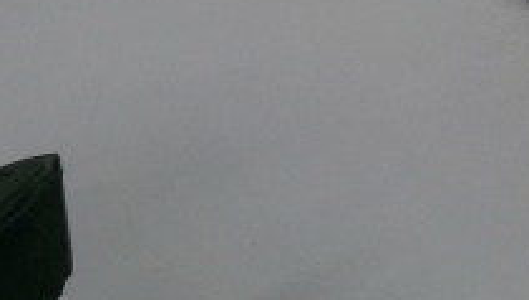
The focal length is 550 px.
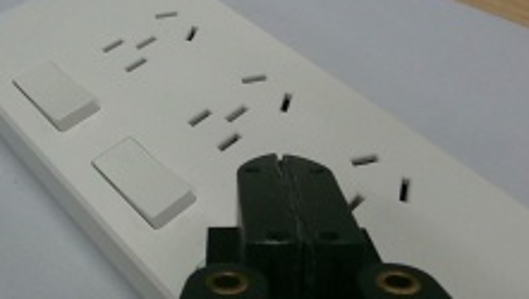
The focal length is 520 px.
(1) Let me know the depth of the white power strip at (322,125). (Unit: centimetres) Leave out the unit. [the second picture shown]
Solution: 15.4
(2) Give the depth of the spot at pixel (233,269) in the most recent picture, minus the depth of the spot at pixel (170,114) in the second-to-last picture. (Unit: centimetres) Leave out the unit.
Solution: -14.0
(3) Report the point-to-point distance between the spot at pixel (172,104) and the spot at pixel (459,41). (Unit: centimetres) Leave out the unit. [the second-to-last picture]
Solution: 15.0
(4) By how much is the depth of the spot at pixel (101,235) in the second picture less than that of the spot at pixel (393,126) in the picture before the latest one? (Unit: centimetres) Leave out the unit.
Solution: 8.7
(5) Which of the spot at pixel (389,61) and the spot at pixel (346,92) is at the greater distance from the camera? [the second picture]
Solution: spot at pixel (389,61)
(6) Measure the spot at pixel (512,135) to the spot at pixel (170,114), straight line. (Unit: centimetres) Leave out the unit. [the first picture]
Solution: 14.2
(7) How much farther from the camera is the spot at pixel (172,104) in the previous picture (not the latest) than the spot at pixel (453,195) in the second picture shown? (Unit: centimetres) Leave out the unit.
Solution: 7.7
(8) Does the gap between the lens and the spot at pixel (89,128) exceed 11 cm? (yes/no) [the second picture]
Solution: Yes
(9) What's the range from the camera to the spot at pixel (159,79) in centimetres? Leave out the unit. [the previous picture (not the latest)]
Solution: 22.8
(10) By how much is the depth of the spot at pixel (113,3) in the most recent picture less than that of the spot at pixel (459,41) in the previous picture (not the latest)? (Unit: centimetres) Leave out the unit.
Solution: 8.9
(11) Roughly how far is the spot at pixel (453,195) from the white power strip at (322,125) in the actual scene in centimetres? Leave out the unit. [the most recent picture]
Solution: 4.1
